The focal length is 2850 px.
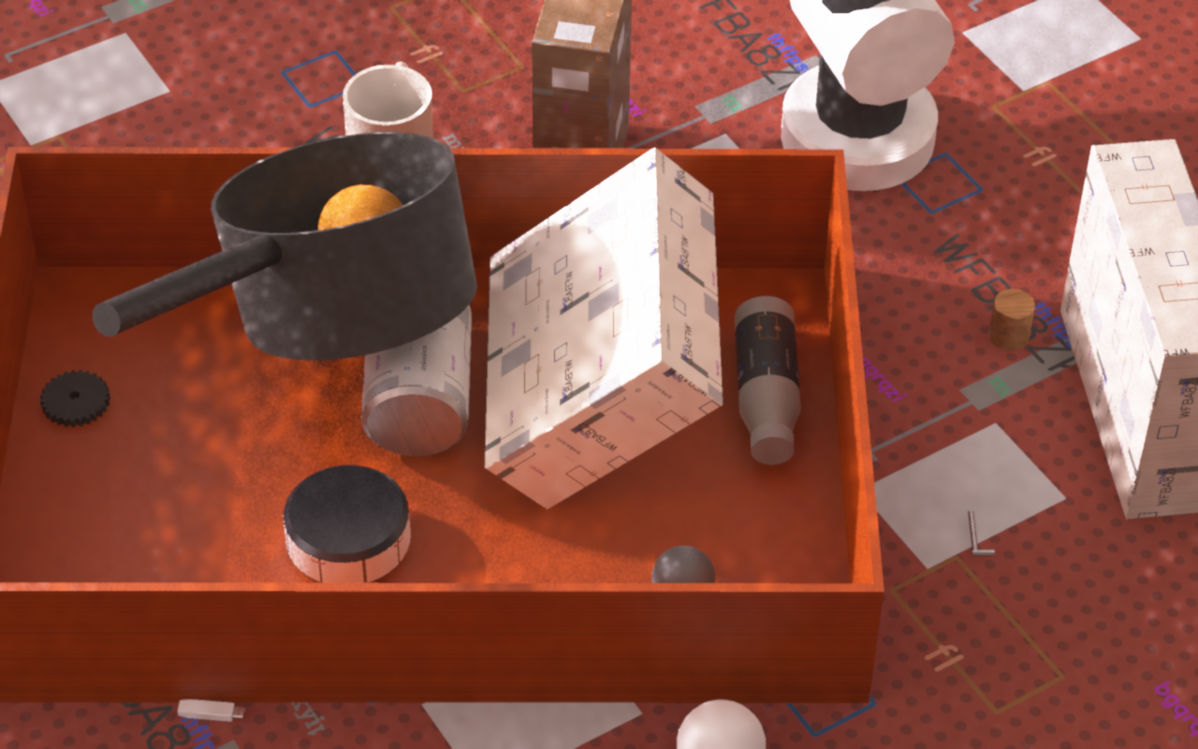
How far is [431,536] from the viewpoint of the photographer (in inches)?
77.14

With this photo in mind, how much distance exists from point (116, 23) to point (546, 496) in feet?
2.035

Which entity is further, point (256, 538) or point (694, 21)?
point (694, 21)

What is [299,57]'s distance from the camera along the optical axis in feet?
7.510

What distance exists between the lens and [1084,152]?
87.59 inches

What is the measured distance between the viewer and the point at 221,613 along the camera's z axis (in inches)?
70.74

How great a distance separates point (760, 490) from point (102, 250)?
52.6 cm

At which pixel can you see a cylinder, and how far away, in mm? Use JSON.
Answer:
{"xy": [1011, 319], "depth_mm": 2059}

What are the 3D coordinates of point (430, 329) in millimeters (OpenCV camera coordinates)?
(-114, -31, 1932)

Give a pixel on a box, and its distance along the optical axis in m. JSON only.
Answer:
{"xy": [1139, 321], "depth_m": 1.904}

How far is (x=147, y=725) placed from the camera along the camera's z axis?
1856 mm

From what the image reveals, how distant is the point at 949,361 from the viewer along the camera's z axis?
2.076m

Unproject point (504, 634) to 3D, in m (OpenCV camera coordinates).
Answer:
(-0.061, 0.165, 1.815)

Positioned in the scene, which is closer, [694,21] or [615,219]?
[615,219]

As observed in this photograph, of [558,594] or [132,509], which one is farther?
[132,509]

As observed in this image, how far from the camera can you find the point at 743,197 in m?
2.077

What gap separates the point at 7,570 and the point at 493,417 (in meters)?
0.347

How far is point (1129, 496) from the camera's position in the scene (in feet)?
6.448

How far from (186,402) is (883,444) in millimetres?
499
